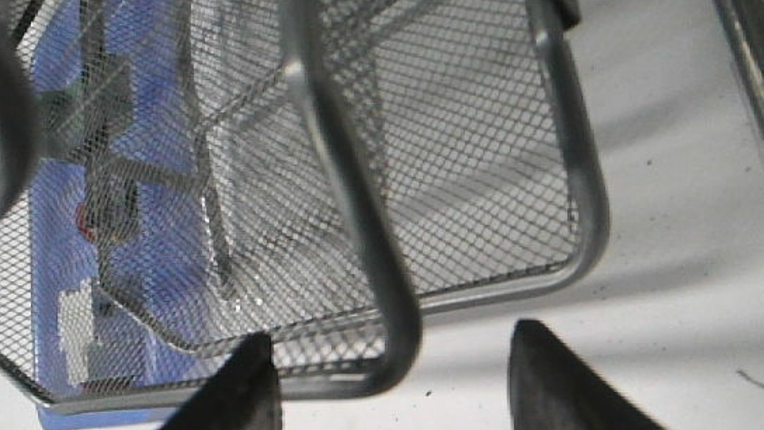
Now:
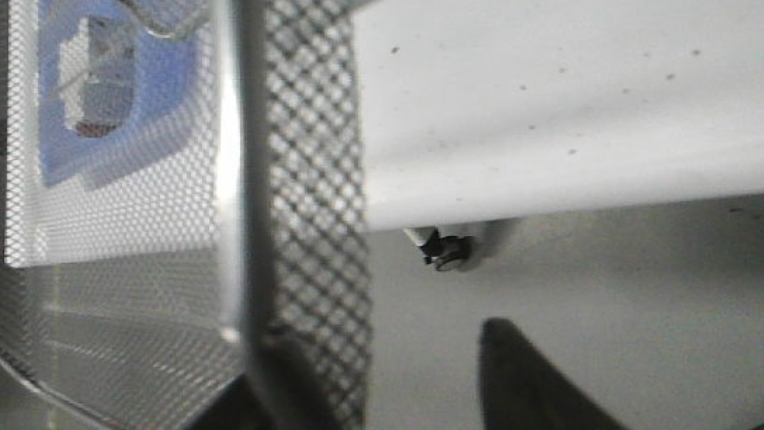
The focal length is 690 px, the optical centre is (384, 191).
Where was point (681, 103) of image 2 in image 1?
out of view
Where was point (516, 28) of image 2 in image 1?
out of view
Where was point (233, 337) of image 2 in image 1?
moved
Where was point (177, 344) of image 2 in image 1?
out of view
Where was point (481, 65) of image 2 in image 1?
out of view
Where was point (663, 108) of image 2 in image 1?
out of view
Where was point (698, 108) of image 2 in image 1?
out of view
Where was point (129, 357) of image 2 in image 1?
out of view
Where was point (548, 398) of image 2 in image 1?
on the gripper
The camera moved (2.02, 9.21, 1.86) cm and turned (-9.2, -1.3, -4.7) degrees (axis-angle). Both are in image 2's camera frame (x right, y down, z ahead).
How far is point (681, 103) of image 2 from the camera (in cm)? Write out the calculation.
Match in image 1: out of view, so can't triangulate
Estimated depth: about 15.4 cm
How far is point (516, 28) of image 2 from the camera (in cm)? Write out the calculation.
Match in image 1: out of view, so can't triangulate
Estimated depth: about 18.9 cm
